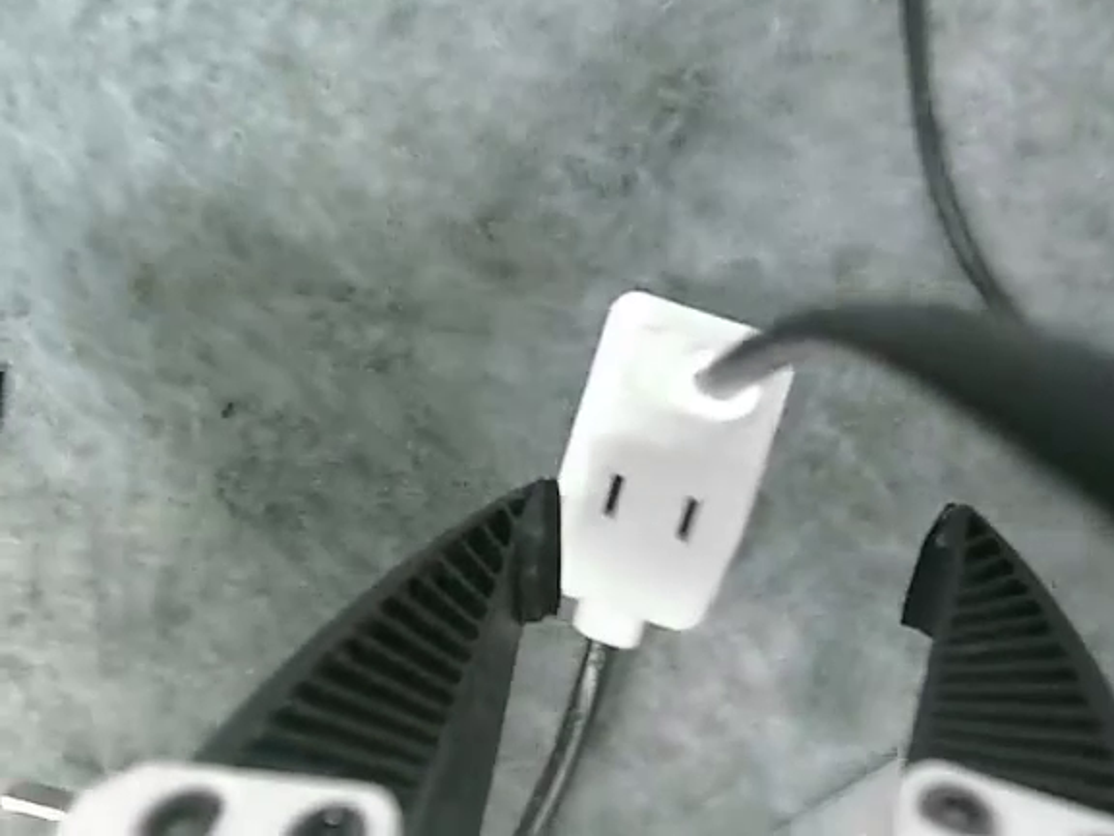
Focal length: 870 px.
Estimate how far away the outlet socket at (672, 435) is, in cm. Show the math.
Actual size ≈ 5.7 cm
Edges: (606, 644), (711, 314)
Size in the image = √((711 − 606)² + (644 − 314)²) = 346 px
Depth = focal length × actual size ÷ size in the image = 870 × 5.7 ÷ 346 = 14.3 cm
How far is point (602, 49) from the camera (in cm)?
15.1
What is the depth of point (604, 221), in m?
0.153
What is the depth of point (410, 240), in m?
0.157
